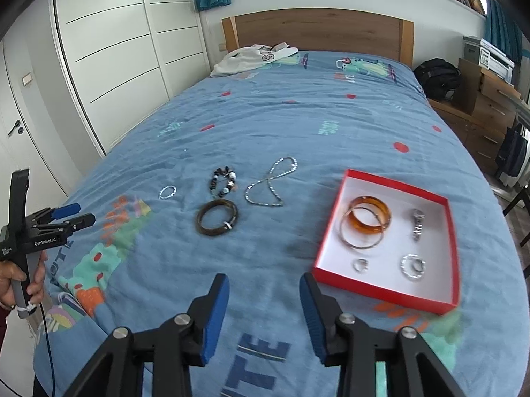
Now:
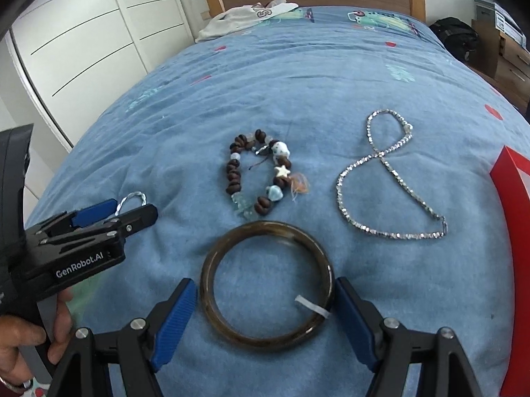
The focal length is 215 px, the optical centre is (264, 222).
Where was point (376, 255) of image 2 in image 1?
[252, 209]
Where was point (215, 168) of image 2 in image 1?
[207, 180]
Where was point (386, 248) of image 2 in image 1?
[256, 207]
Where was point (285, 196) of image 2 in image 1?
[229, 191]
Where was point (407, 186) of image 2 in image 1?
[272, 189]
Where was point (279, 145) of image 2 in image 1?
[232, 173]
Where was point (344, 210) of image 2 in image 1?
[246, 196]
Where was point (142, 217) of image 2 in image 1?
moved
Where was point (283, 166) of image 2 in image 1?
[231, 181]
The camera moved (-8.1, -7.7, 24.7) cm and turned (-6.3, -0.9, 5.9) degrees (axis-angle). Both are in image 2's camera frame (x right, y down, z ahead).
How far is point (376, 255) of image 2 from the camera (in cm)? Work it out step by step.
Match in image 1: (252, 209)
Lens distortion: too large to triangulate
Depth by eye ~ 10.5 cm
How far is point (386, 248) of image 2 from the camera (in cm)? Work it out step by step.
Match in image 1: (256, 207)
Lens distortion: too large to triangulate
Depth by eye ~ 10.5 cm
